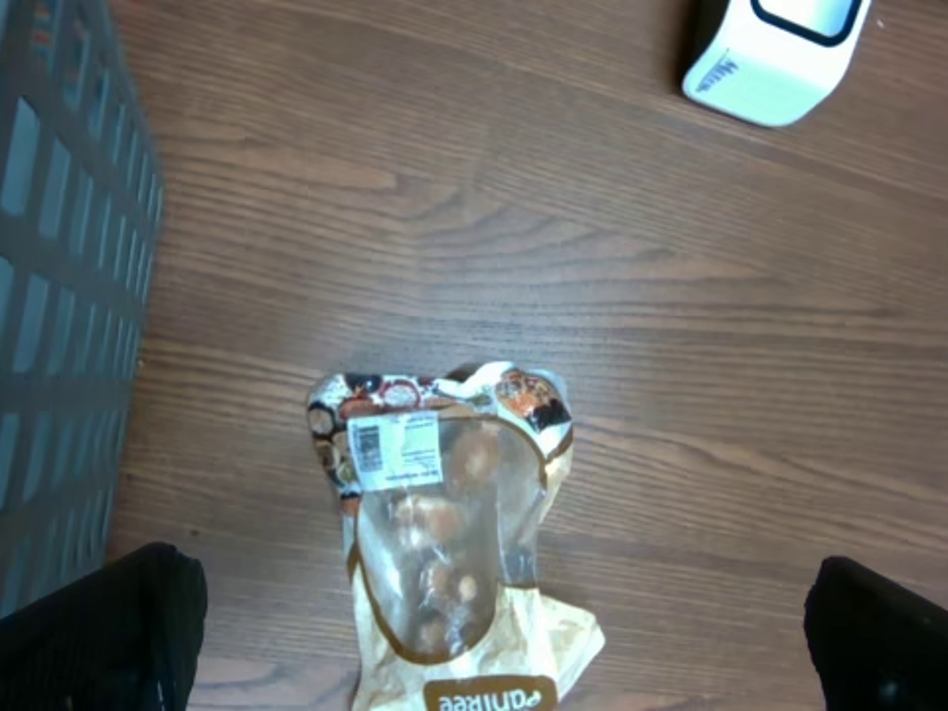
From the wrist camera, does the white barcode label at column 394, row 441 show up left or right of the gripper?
Left.
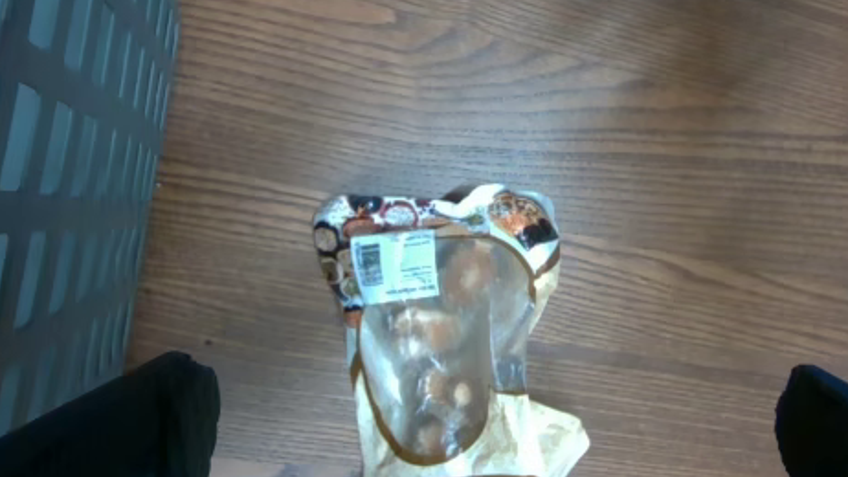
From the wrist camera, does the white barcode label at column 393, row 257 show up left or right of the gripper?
Left.
